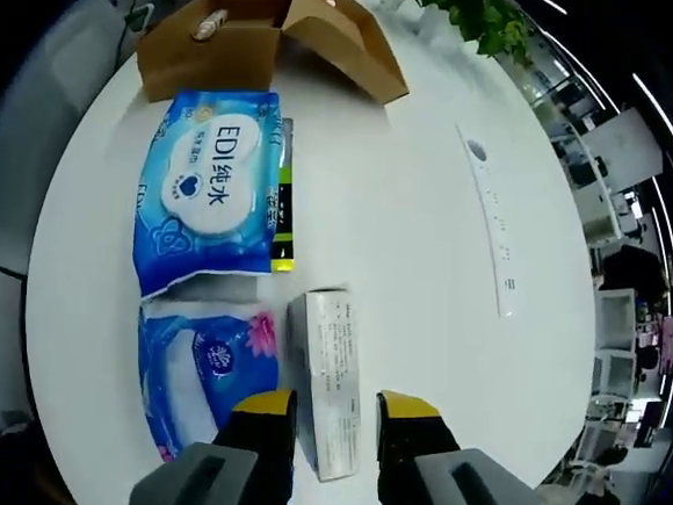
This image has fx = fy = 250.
- Checking: how far is the point at [306, 178] from my camera right now in m? No need to be exact.
= 0.22
- What distance is the point at [205, 356] from the camera at in m? No need to be exact.
= 0.11
- Quick sanity check: the point at [187, 307] more than 0.085m out from the camera?
= yes
- How far into the scene is the point at [335, 397], counting from the camera in m? No need to be exact.
= 0.12
- I want to know how far the point at [335, 397] is from the point at [526, 244]. In m, please. No need to be exact.
= 0.37
